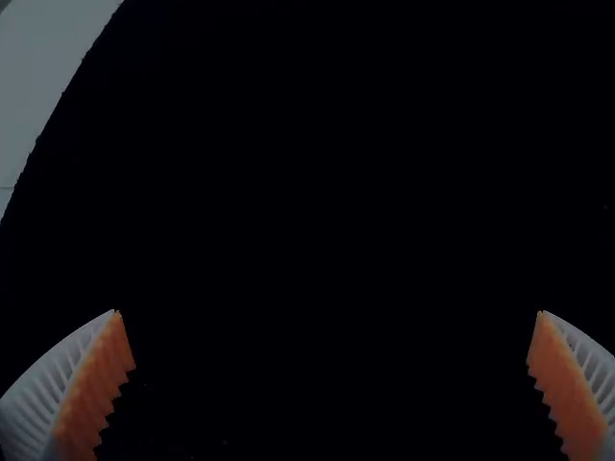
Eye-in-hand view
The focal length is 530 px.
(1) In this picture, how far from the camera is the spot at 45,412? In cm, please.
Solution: Depth: 10 centimeters.
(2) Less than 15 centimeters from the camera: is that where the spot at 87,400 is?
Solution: yes
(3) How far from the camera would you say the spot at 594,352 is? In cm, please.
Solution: It's about 11 centimeters away.
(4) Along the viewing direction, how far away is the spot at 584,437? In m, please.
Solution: Depth: 0.10 meters.
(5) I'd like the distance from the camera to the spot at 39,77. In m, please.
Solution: Looks like 0.33 meters.
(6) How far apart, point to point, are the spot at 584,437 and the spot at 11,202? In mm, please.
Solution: The distance is about 292 millimeters.
